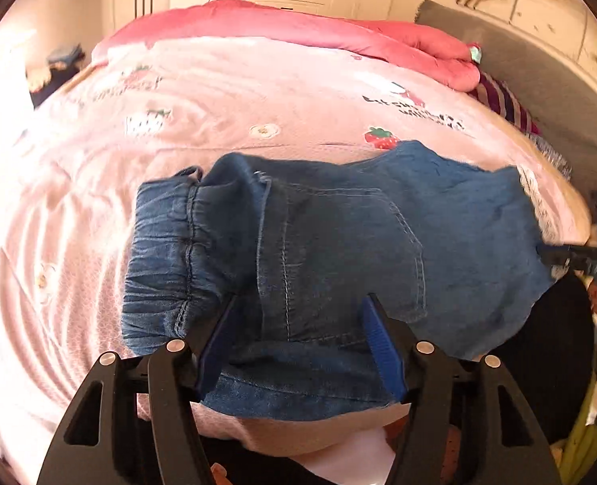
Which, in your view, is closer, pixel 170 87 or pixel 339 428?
pixel 339 428

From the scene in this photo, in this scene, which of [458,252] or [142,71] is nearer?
[458,252]

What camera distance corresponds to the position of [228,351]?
0.294 ft

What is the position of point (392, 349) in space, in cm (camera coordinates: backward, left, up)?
(-7.6, -3.3, -3.7)

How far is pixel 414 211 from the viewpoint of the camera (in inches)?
7.03

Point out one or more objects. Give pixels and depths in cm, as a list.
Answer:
- bed [220, 104]: 28.3 cm

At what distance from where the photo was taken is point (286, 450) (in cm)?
11.1

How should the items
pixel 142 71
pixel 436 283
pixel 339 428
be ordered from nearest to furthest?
1. pixel 339 428
2. pixel 436 283
3. pixel 142 71

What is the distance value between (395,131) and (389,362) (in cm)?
33.6

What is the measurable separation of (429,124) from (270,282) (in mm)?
424

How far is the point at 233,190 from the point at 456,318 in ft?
0.55

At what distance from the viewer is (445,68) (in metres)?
0.74

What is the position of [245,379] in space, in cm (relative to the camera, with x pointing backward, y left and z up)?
(-9.6, 2.4, -6.1)

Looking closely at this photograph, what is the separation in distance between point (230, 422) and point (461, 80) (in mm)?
1342

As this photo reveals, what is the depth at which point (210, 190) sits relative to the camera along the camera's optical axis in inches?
5.04

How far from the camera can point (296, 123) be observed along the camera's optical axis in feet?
0.92

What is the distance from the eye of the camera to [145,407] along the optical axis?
0.303 ft

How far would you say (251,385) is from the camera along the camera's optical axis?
0.10 m
